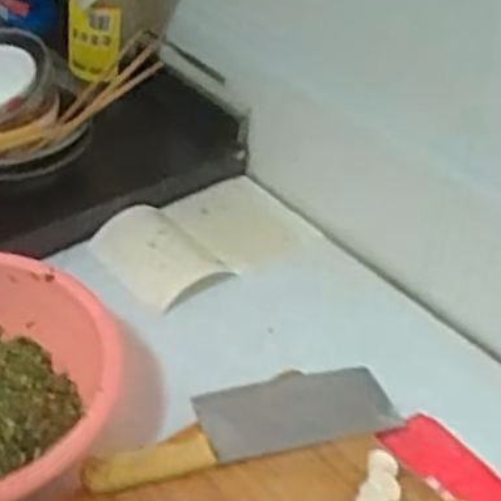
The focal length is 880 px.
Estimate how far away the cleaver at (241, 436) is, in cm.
77.6
